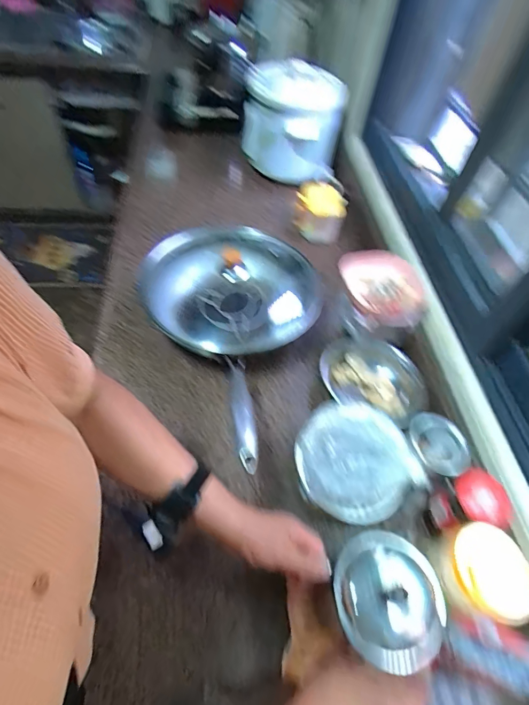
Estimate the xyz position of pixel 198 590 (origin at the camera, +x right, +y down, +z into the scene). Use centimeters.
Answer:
(-8.8, 31.9, 52.0)

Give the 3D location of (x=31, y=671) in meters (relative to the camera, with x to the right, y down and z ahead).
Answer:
(-0.130, 0.179, 0.218)

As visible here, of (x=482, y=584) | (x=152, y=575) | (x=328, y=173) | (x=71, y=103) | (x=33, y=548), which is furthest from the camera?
(x=71, y=103)

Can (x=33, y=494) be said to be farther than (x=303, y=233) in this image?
No

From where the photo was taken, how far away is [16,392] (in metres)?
0.26

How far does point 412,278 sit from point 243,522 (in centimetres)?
51.4

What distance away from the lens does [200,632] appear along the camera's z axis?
1.618ft

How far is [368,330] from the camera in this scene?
72.4 centimetres

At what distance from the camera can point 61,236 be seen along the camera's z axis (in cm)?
199.6

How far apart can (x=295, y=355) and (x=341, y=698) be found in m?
0.50

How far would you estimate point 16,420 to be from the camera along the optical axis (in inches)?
9.93

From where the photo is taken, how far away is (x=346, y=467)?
1.717 feet

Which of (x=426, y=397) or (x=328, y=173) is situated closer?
(x=426, y=397)

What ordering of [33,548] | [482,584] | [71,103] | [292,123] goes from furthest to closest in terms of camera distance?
[71,103] → [292,123] → [482,584] → [33,548]

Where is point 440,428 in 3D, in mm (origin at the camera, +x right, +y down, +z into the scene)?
(269, 117, 596)

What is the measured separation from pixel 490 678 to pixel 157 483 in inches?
16.55

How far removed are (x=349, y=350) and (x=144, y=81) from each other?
1.47m

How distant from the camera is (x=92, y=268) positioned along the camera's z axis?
6.392 feet

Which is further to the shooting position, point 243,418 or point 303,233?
point 303,233

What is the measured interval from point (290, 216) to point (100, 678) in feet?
3.08

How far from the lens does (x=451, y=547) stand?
0.48 meters

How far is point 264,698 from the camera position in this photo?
1.483ft

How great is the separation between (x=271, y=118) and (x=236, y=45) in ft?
1.07
